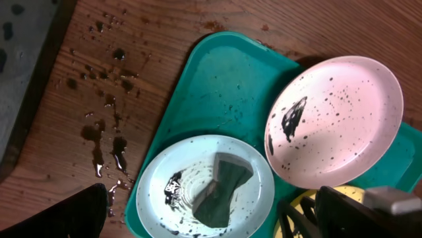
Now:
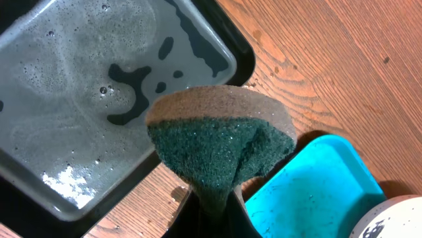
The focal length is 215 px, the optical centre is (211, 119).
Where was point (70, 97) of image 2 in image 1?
out of view
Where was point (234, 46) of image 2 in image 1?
out of view
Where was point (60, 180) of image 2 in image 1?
out of view
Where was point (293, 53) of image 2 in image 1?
out of view
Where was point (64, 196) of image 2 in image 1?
out of view
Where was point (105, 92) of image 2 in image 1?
out of view
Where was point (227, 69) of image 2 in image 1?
out of view
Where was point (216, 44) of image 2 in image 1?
out of view
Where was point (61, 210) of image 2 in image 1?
out of view
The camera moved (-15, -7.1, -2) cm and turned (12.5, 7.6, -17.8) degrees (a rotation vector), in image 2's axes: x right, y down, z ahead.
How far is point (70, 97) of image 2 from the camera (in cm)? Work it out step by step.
In image 1: out of view, so can't triangulate
Depth by eye ≈ 21.2 cm
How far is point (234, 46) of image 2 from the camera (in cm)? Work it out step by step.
In image 1: out of view, so can't triangulate
Depth by eye ≈ 23.0 cm
